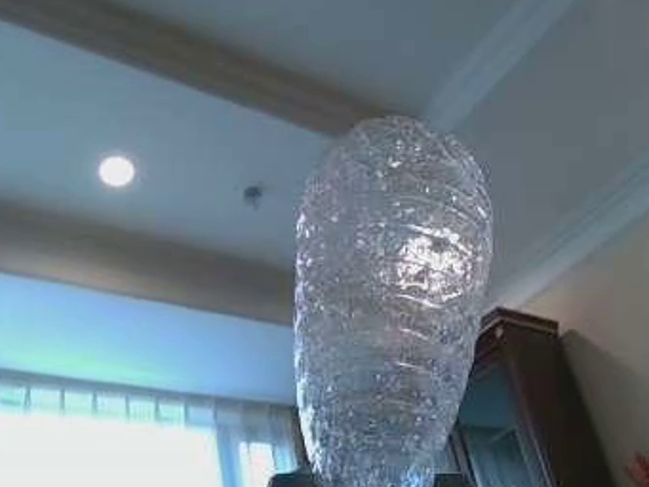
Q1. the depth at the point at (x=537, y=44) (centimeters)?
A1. 278.4 centimeters.

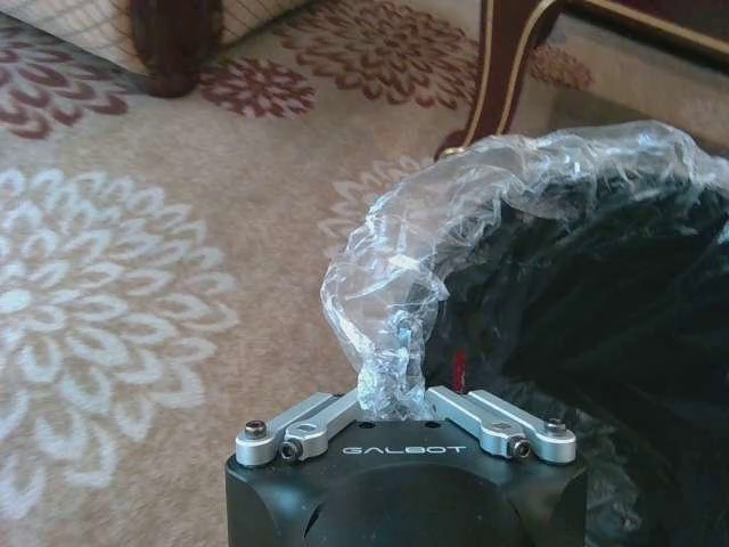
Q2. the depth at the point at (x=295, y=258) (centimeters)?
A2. 60.0 centimeters.

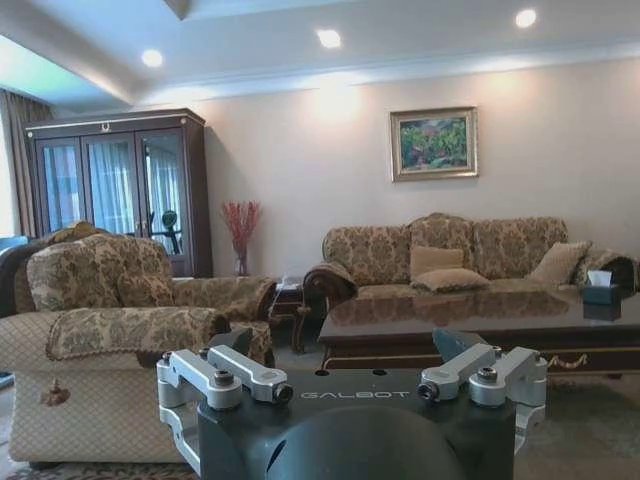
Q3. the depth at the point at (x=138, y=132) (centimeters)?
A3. 348.1 centimeters.

